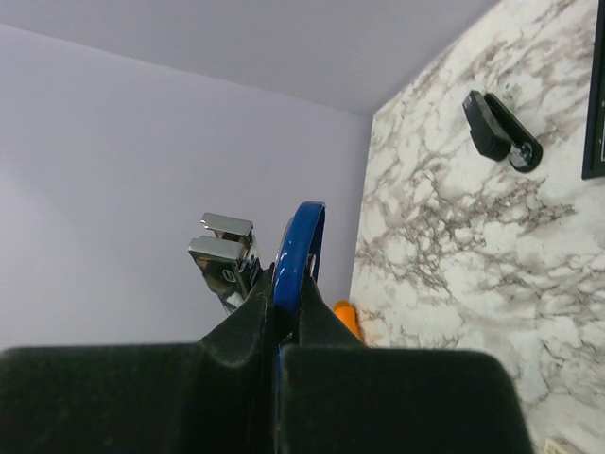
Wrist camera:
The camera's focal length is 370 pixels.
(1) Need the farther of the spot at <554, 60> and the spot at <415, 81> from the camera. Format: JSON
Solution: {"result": "spot at <415, 81>"}
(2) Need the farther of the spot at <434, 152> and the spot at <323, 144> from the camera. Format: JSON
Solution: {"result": "spot at <323, 144>"}
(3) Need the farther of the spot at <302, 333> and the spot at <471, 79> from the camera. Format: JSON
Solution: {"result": "spot at <471, 79>"}
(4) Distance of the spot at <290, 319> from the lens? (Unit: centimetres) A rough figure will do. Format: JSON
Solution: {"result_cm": 10}
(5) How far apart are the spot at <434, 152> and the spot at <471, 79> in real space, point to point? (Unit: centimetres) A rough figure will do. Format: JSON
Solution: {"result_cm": 12}
